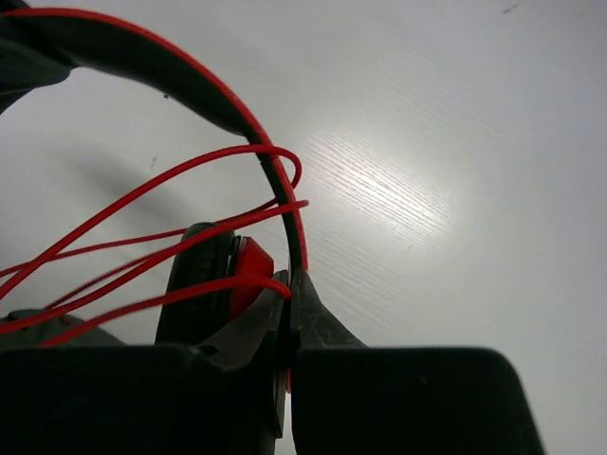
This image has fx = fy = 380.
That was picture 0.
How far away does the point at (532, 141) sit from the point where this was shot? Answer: 38.1 cm
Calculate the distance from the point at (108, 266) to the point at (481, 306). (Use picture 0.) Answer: 35.1 cm
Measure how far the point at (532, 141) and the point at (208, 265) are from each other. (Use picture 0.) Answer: 37.2 cm
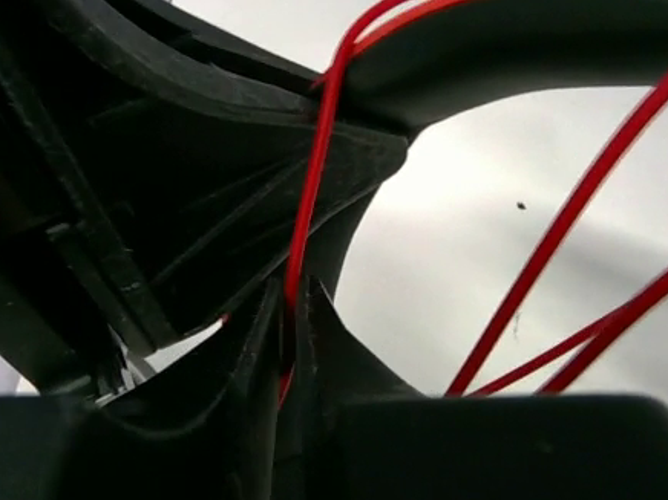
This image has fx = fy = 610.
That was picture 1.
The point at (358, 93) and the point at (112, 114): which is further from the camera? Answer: The point at (358, 93)
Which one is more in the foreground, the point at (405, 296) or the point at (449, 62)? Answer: The point at (449, 62)
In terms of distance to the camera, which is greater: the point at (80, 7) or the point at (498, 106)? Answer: The point at (498, 106)
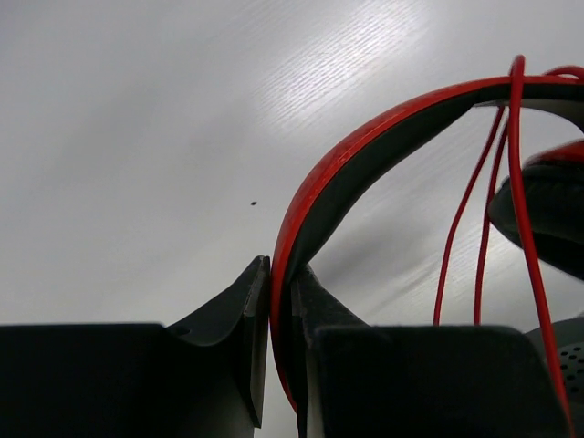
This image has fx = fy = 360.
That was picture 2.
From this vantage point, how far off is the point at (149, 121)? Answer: 32.1 cm
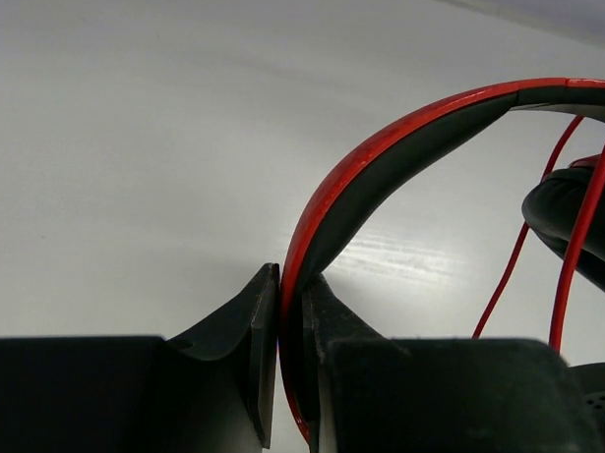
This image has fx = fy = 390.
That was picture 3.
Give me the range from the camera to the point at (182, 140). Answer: 35.3 cm
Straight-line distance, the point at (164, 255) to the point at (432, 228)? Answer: 25.0 cm
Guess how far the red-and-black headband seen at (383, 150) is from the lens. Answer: 11.2 cm
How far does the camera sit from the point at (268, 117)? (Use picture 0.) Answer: 34.3 cm
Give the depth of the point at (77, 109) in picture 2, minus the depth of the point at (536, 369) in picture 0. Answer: -5.4 cm
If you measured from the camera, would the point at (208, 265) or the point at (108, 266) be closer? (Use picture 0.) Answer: The point at (208, 265)
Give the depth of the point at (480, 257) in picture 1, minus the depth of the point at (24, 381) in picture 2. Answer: 29.4 cm
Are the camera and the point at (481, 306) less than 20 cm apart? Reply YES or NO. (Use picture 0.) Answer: NO
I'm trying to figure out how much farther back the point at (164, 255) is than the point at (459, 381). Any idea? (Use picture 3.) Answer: 29.5 cm
